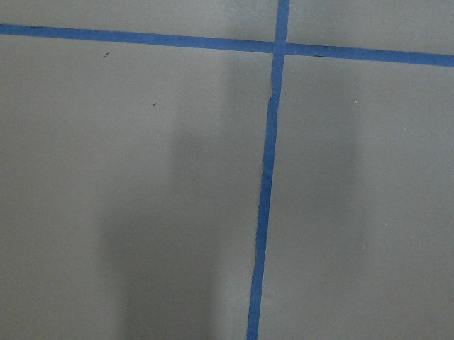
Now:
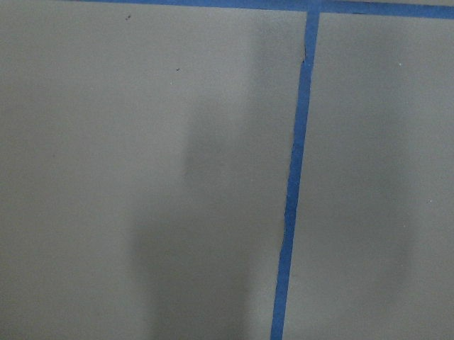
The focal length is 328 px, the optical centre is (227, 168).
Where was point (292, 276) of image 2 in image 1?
[264, 296]
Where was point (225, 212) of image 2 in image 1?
[201, 238]
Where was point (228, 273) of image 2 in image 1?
[204, 295]
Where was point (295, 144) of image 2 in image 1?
[264, 174]
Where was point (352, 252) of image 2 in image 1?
[318, 272]
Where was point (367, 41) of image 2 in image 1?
[327, 80]
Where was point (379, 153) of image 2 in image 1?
[339, 181]
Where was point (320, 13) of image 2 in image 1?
[285, 55]
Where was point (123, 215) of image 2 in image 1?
[102, 243]
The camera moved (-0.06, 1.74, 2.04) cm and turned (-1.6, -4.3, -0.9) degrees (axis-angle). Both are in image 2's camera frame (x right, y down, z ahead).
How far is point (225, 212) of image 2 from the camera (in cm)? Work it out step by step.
Match in image 1: (201, 238)
Lens distortion: small
With the camera's turn undone = (201, 238) rotated by (1.6, 4.3, 0.9) degrees = (225, 228)
Disparity in y = 228 - 212 = 16 px
Pixels from centre = 228 - 168 = 60 px
Depth = (focal length * move down - pixels from centre * move ahead) / disparity = (328 * 1.74 - 60 * 2.04) / 16 = (570.72 - 122.4) / 16 = 448.32 / 16 = 28.0 cm
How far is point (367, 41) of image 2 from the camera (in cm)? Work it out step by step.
Match in image 1: (327, 80)
Lens distortion: small
With the camera's turn undone = (327, 80) rotated by (1.6, 4.3, 0.9) degrees = (357, 69)
Disparity in y = 69 - 41 = 28 px
Pixels from centre = 69 - 168 = -99 px
Depth = (focal length * move down - pixels from centre * move ahead) / disparity = (328 * 1.74 - (-99) * 2.04) / 28 = (570.72 - (-201.96)) / 28 = 772.68 / 28 = 27.6 cm
